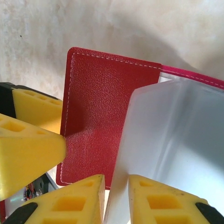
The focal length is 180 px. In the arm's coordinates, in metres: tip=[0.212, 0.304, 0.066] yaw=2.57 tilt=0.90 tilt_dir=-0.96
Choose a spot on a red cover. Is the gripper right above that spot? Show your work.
Red cover: pixel (95, 112)
Where the gripper would land: (122, 180)
Error right in the picture: about -0.034 m
Error up in the picture: about 0.032 m
Picture right, in the arm's axes = (cos(yaw), sin(yaw)) = (cos(2.57), sin(2.57)) = (-0.841, 0.541)
Picture up, in the arm's axes = (-sin(yaw), cos(yaw)) = (-0.541, -0.841)
Move = error right * picture right + error up * picture up = -0.034 * (-0.841, 0.541) + 0.032 * (-0.541, -0.841) = (0.011, -0.045) m
Goal = tip + move = (0.212, 0.304) + (0.011, -0.045) = (0.223, 0.259) m
Distance to move = sqrt(0.011^2 + (-0.045)^2) = 0.046 m
Lined up (within 0.02 m)? 0.046 >= 0.02, so no
